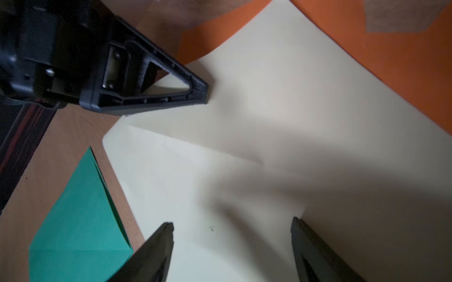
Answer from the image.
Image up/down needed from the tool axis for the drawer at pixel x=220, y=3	can't see any drawer
